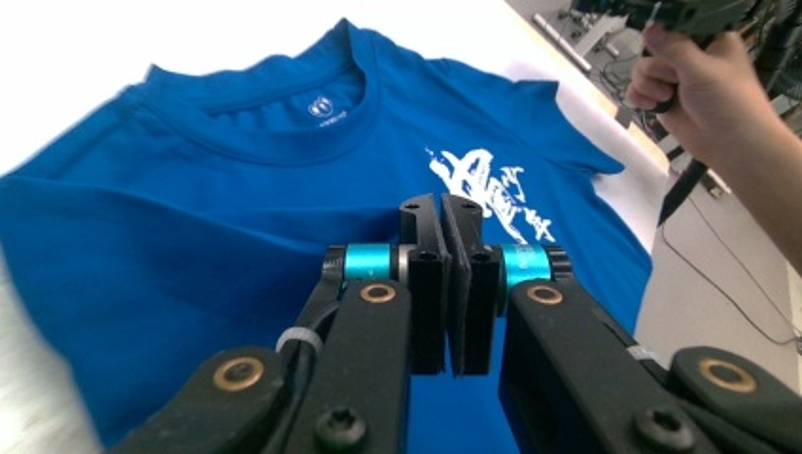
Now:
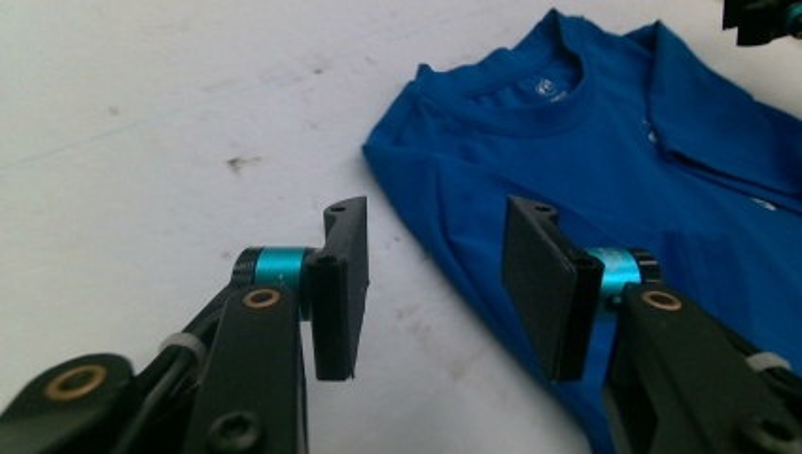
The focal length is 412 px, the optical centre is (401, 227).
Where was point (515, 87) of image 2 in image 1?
[287, 104]
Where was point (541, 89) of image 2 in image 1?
[316, 109]
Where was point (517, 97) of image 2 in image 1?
[287, 115]
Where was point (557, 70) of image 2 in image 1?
[342, 87]
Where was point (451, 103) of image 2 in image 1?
[185, 119]
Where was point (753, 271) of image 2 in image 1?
hidden
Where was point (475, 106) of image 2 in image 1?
[222, 125]
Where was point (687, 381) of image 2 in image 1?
on the gripper
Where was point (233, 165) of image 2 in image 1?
out of view
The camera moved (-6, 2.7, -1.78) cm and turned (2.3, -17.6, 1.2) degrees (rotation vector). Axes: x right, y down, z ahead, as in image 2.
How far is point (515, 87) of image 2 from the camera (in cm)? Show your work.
Same point in image 1: (287, 104)
Lens distortion: small
With the camera's turn undone = (287, 104) rotated by (-2.3, 17.6, -1.2) degrees = (415, 127)
Parallax in x = 415 - 515 = -100 px
Pixels from centre = 415 - 401 = 14 px
Depth = (focal length * move right - pixels from centre * move ahead) / parallax = (412 * (-6) - 14 * (-1.78)) / (-100) = (-2472 - (-24.92)) / (-100) = -2447.08 / (-100) = 24.5 cm
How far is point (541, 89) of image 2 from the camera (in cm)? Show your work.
Same point in image 1: (316, 109)
Lens distortion: small
With the camera's turn undone = (316, 109) rotated by (-2.3, 17.6, -1.2) degrees = (442, 129)
Parallax in x = 442 - 541 = -99 px
Pixels from centre = 442 - 401 = 41 px
Depth = (focal length * move right - pixels from centre * move ahead) / parallax = (412 * (-6) - 41 * (-1.78)) / (-99) = (-2472 - (-72.98)) / (-99) = -2399.02 / (-99) = 24.2 cm
